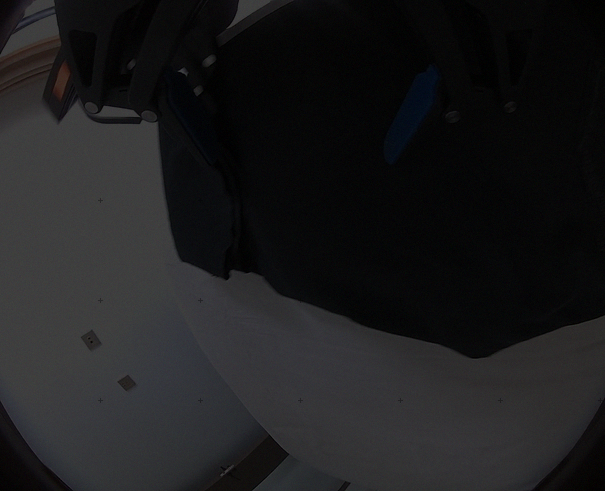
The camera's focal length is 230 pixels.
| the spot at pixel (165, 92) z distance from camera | 6cm |
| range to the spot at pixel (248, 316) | 27cm |
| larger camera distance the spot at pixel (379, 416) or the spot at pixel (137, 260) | the spot at pixel (137, 260) |
